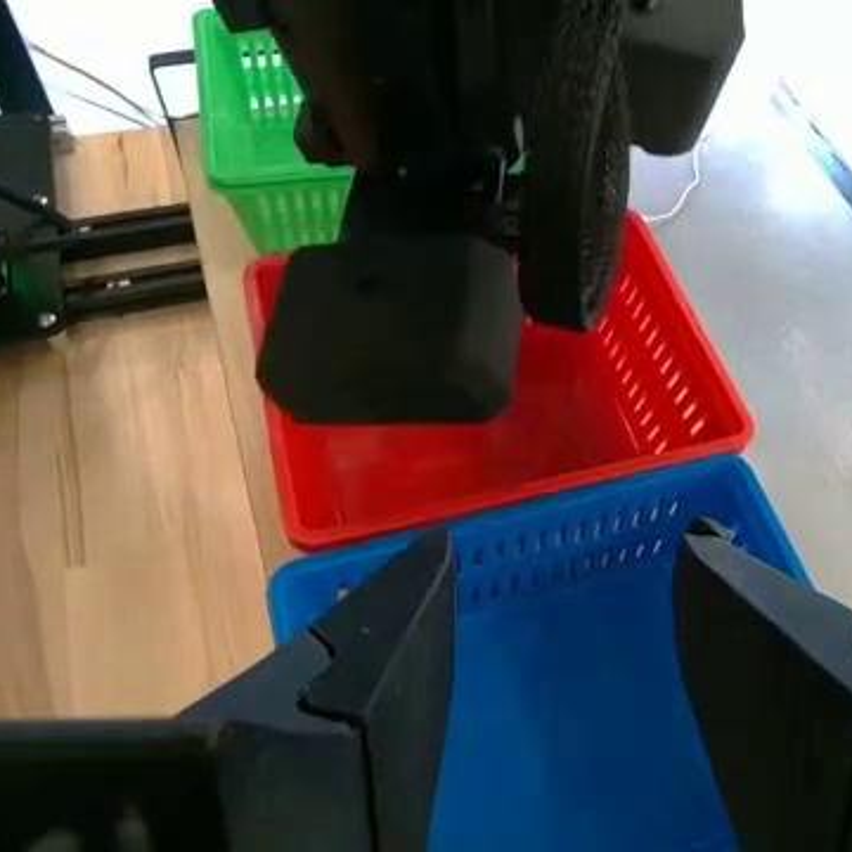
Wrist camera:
Q: How far laterally do the gripper fingers have to travel to be aligned with the green basket seen at (285, 192)?
A: 10.6 centimeters left
Q: can u tell if the red basket seen at (628, 405) is left or right of gripper
A: right
Q: What is the current distance between the fingertips and the blue basket seen at (573, 765)?
A: about 17.6 centimeters
